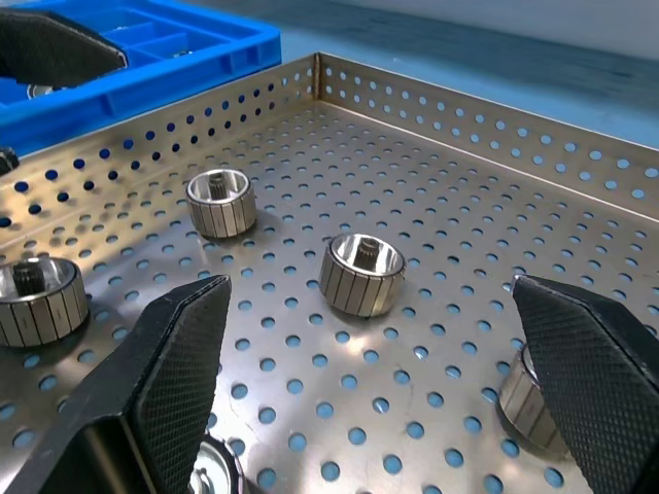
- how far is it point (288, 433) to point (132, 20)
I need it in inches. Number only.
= 17.4
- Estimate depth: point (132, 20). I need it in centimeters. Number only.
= 41.2
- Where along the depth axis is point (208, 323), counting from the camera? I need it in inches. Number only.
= 3.3
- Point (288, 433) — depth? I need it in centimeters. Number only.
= 14.4
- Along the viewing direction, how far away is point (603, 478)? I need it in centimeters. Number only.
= 6.7
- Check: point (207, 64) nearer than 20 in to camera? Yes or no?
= yes
